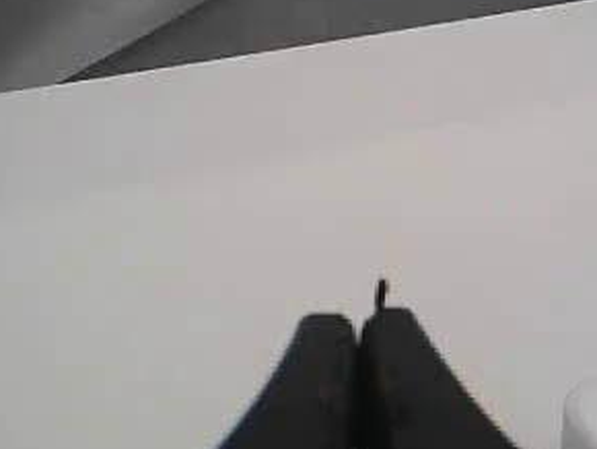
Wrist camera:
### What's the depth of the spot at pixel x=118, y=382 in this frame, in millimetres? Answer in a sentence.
From where the picture was taken, the spot at pixel x=118, y=382 is about 427 mm away.

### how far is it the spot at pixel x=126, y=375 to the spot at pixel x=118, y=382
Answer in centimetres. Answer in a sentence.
The spot at pixel x=126, y=375 and the spot at pixel x=118, y=382 sit about 0.5 cm from each other.

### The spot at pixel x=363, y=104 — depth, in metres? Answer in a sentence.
The distance from the camera to the spot at pixel x=363, y=104 is 0.612 m.

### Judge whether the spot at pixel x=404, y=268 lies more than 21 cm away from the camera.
Yes.

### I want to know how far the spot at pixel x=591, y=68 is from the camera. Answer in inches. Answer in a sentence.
From the viewpoint of this photo, the spot at pixel x=591, y=68 is 24.3 in away.

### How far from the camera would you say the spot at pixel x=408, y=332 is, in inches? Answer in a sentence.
The depth of the spot at pixel x=408, y=332 is 4.6 in.

